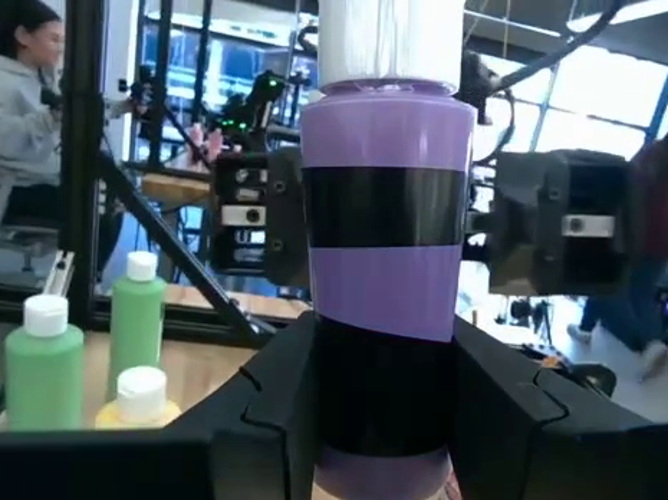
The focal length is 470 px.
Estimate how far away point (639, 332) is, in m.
3.116
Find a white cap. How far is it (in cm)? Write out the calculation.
Location: (45, 306)
Opposite edges: (45, 295), (45, 336)
Apparent size = 336 − 295 = 41 px
True size ≈ 3.0 cm
Distance from the camera = focal length × true size ÷ apparent size = 470 × 3.0 ÷ 41 = 34.4 cm
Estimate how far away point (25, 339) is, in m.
0.327
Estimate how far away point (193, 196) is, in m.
1.547
